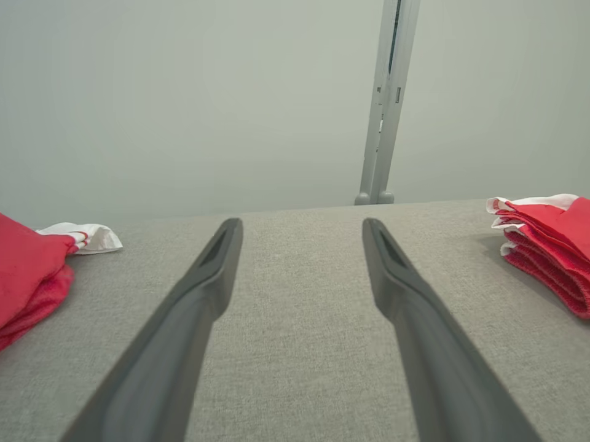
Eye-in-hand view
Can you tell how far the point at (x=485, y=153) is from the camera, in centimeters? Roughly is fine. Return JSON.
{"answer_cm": 80}
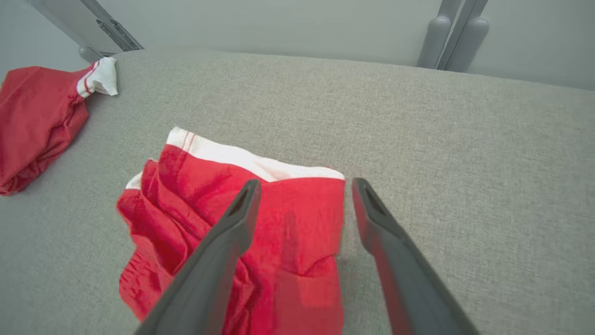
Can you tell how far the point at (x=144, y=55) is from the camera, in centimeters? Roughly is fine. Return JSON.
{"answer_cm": 39}
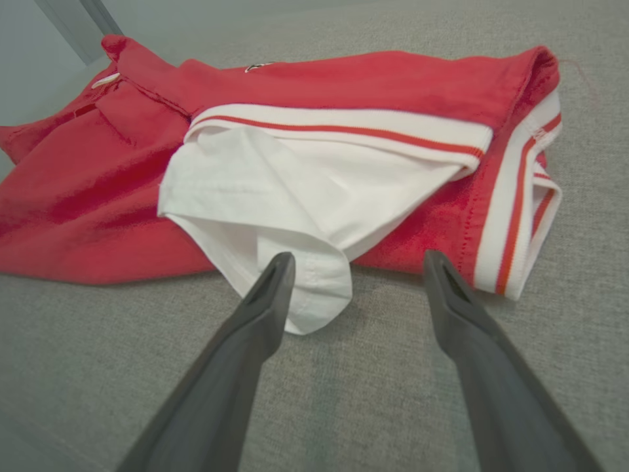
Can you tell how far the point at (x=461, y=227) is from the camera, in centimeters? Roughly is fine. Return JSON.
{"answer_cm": 11}
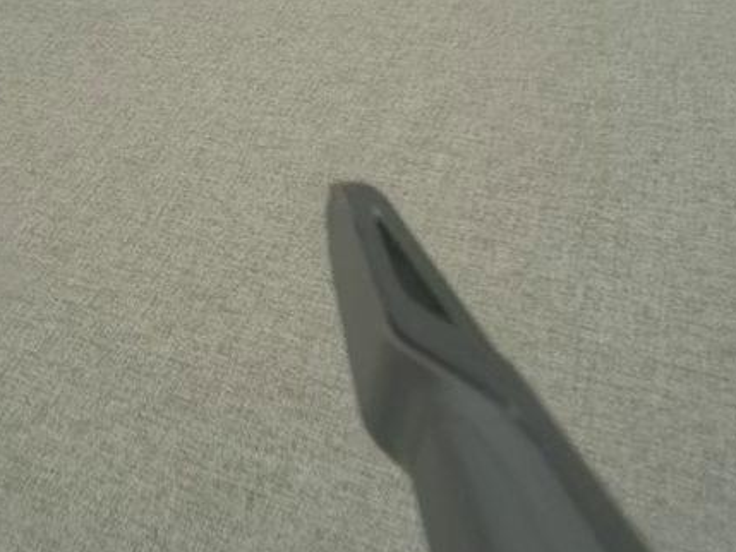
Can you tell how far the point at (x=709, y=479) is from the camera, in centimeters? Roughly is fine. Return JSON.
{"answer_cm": 21}
